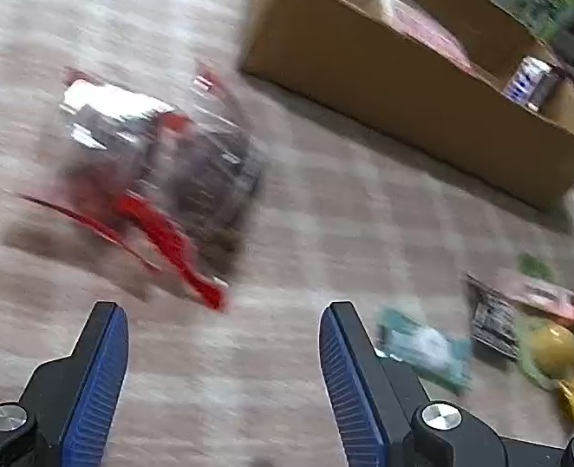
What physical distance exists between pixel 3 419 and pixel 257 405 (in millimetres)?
106

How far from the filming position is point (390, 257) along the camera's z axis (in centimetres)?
24.8

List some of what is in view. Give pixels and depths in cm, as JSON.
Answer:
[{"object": "cardboard box", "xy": [407, 86], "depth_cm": 27.5}]

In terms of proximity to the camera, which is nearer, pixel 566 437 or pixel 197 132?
pixel 197 132

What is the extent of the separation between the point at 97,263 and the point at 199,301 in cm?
3.8

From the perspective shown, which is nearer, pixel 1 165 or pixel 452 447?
pixel 452 447

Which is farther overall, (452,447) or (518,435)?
(518,435)

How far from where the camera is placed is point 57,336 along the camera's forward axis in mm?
149

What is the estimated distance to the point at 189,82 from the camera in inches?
9.84

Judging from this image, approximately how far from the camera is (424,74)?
0.267 metres

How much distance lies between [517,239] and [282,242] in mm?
179

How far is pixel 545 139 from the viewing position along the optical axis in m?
0.299

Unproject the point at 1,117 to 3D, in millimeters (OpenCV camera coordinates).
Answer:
(-111, -44, 183)

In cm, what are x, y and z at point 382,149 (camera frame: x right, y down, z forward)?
(5.5, -4.7, 29.9)

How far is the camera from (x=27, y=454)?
0.072 meters

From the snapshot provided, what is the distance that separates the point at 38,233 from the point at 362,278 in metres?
0.135

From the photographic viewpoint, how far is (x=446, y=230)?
11.20 inches

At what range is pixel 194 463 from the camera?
14.8 centimetres
